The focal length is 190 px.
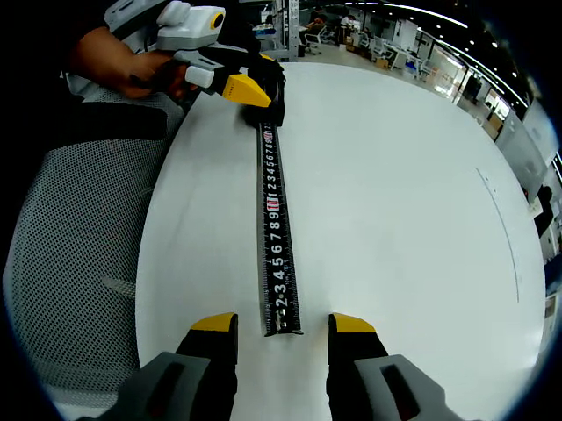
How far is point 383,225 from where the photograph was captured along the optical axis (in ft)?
0.509

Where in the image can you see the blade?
[280, 255]

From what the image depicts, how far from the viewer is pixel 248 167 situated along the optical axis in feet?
0.605

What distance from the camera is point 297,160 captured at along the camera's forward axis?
0.188 m

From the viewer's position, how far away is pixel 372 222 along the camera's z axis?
0.514ft

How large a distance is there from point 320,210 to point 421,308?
0.134m

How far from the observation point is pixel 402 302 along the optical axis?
125mm

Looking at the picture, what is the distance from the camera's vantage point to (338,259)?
14.4cm

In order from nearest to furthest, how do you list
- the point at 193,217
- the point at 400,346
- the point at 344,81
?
the point at 400,346 < the point at 193,217 < the point at 344,81

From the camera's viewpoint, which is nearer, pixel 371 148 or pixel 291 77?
pixel 371 148

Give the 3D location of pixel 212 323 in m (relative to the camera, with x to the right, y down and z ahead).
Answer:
(-0.039, 0.054, 0.084)

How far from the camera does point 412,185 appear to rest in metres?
0.175

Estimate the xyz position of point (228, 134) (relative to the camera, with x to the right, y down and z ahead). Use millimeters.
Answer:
(-69, -111, 209)

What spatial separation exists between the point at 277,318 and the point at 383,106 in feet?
1.158

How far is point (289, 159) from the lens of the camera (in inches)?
7.41

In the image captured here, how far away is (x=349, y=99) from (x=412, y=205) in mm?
210

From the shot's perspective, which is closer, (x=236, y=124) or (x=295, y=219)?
(x=295, y=219)

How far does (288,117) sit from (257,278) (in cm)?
20.3
